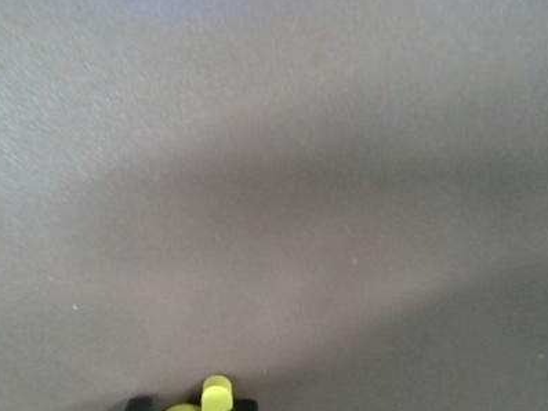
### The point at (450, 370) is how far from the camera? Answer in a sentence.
It's roughly 158 mm from the lens.

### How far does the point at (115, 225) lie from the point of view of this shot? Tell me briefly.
145 mm.

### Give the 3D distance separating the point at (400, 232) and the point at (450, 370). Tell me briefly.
About 44 mm, straight-line.

